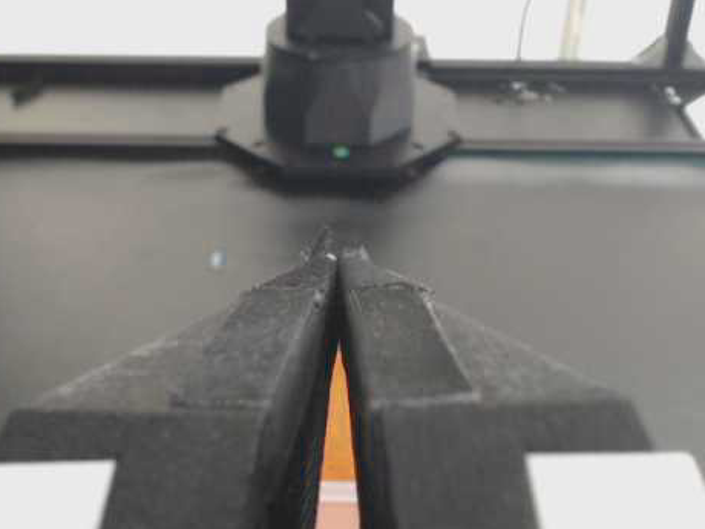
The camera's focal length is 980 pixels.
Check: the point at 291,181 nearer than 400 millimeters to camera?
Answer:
no
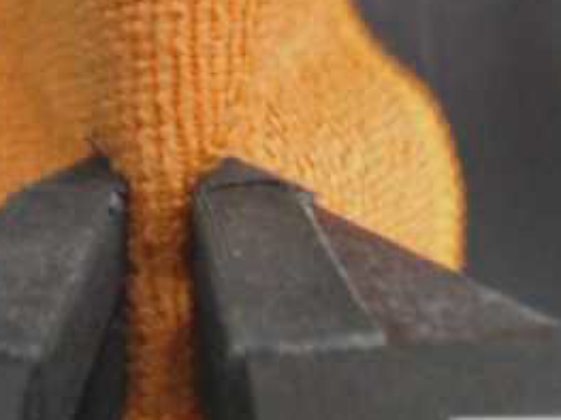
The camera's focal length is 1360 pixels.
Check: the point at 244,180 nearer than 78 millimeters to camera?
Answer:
no
